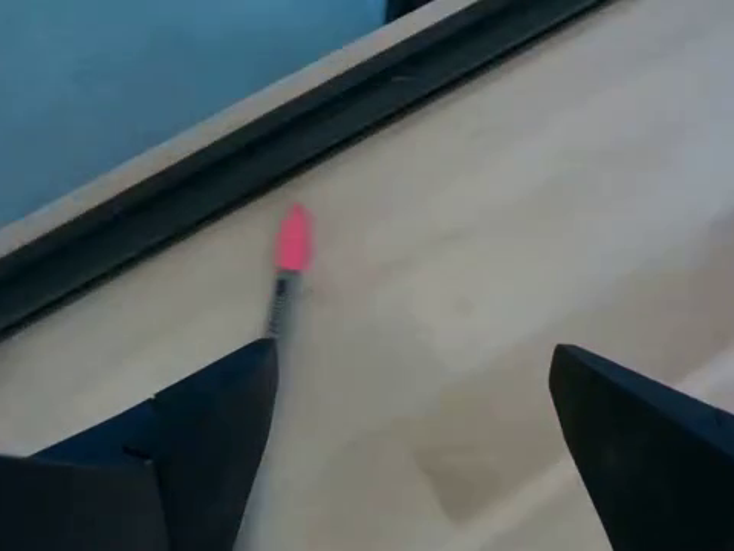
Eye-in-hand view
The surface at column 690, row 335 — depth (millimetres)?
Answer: 197 mm
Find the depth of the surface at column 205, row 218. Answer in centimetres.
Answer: 18.8 cm
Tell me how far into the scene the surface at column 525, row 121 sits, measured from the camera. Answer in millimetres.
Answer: 203 mm
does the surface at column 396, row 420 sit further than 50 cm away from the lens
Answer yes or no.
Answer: no
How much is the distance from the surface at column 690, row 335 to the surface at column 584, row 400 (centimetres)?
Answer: 13.9 cm
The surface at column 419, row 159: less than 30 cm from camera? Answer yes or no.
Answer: yes
